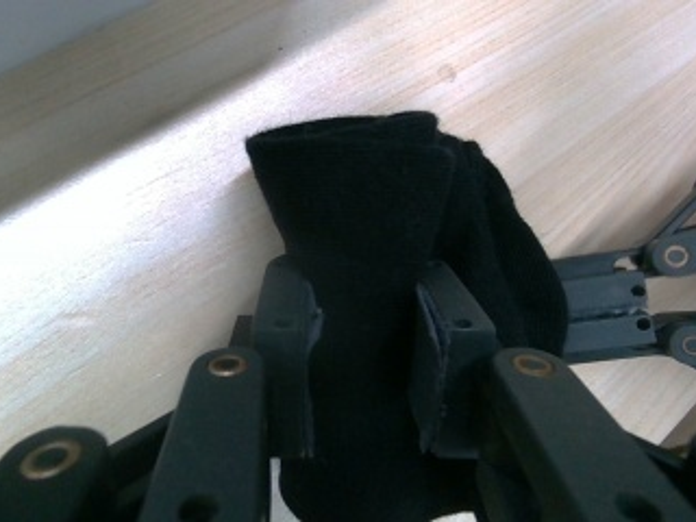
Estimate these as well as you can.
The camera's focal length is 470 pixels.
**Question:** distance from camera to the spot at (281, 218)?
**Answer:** About 8.9 centimeters.

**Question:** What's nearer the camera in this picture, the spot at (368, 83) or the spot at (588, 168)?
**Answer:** The spot at (368, 83).

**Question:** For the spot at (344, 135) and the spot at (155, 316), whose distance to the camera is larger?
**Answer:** The spot at (155, 316).

